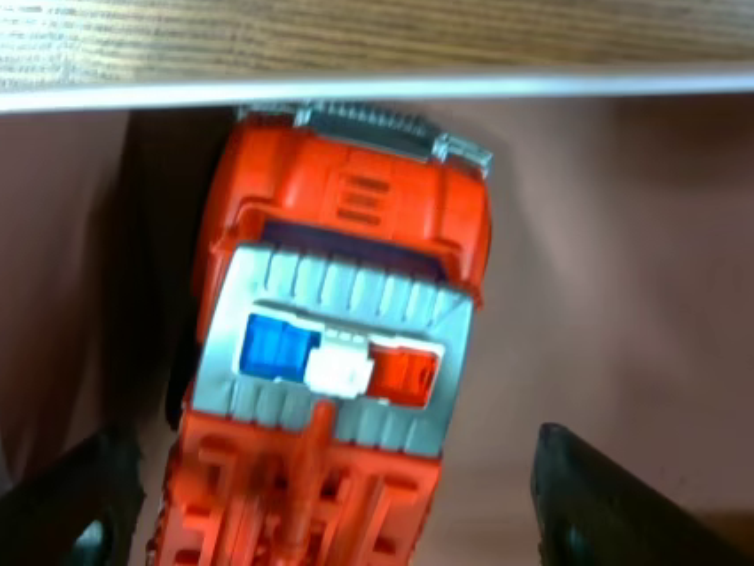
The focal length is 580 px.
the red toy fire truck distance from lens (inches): 3
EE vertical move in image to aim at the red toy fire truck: up
